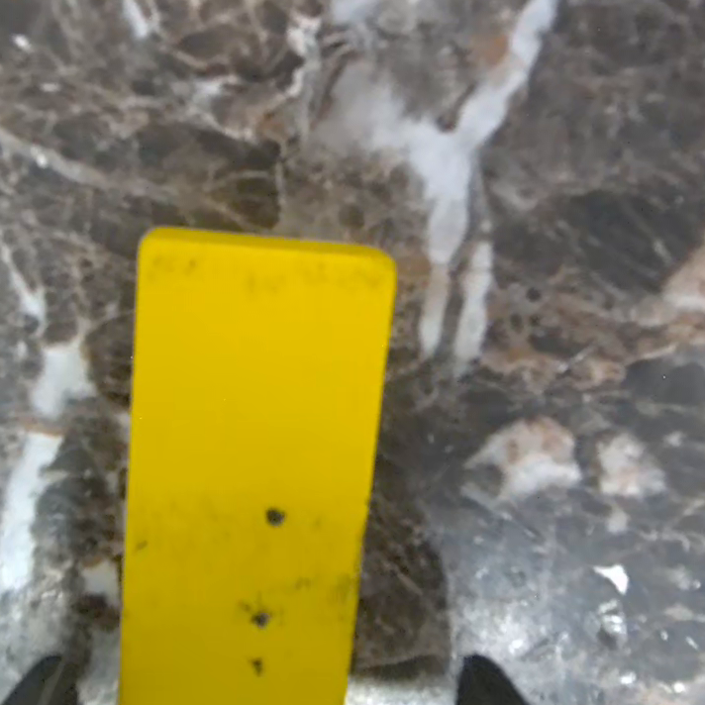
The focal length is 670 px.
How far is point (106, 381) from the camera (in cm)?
9.4
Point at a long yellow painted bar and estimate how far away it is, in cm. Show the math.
Location: (264, 319)
Opposite edges: (125, 553), (358, 564)
Size in the image = √((358 − 125)² + (564 − 553)²) = 233 px
Actual size ≈ 2.9 cm
Depth = focal length × actual size / size in the image = 670 × 2.9 / 233 = 8.3 cm
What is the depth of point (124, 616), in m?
0.084
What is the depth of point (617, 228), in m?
0.090
